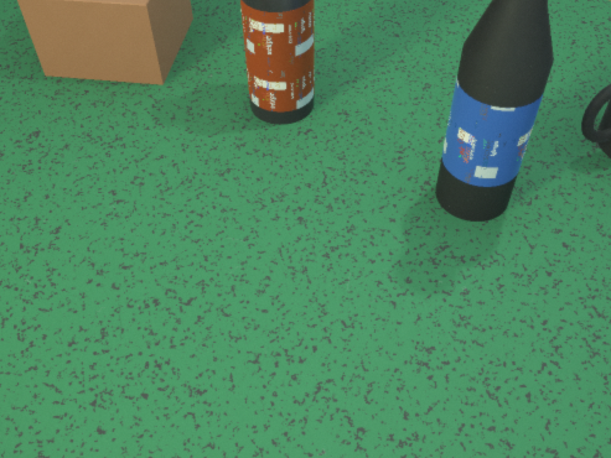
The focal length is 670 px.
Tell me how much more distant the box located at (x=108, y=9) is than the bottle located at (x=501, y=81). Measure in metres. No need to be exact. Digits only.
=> 0.17
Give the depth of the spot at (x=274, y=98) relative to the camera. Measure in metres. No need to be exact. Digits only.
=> 0.59
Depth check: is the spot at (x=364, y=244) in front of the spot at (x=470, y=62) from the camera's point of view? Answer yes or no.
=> No.
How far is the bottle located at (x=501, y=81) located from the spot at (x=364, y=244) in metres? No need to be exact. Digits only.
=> 0.16
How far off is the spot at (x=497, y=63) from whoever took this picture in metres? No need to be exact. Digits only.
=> 0.42
